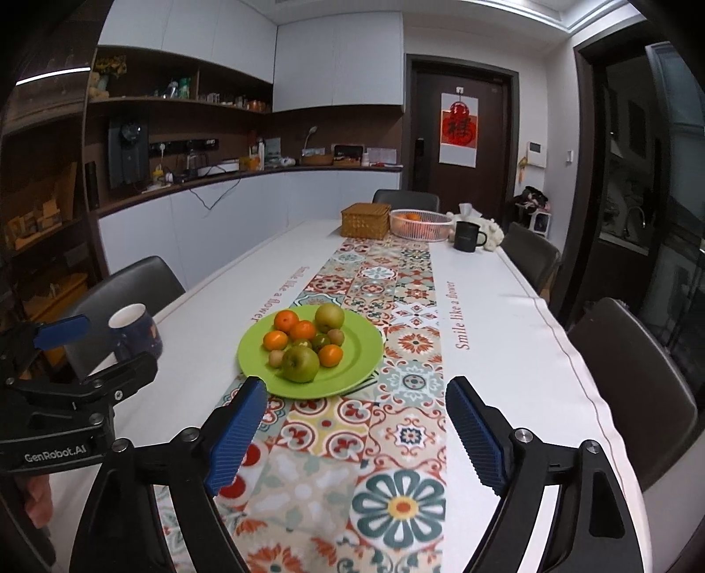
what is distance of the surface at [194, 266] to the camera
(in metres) Around 1.175 m
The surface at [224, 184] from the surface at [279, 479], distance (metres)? Around 1.475 m
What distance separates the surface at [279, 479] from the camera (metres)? Around 0.229 m
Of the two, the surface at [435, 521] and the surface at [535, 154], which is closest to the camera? The surface at [435, 521]
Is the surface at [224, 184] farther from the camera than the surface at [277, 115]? Nope
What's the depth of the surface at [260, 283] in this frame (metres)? Around 0.632 m
